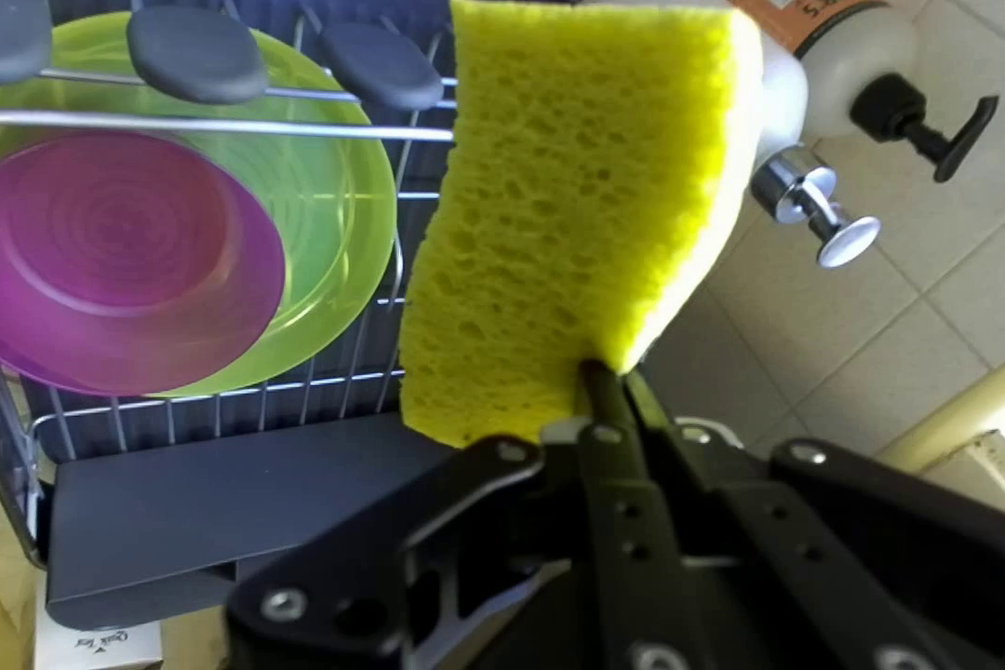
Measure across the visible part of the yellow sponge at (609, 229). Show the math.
True size ≈ 6.4 cm
Edges: (439, 202), (723, 248)
Size in the image = √((723 − 439)² + (248 − 202)²) = 288 px
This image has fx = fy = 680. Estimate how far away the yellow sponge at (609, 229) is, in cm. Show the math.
Distance = focal length × true size / size in the image = 680 × 6.4 / 288 = 15.1 cm
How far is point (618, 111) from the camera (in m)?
0.135
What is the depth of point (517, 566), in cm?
12.4
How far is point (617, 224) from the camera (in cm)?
14.3
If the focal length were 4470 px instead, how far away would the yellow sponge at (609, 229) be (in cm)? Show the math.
Distance = focal length × true size / size in the image = 4470 × 6.4 / 288 = 99.3 cm
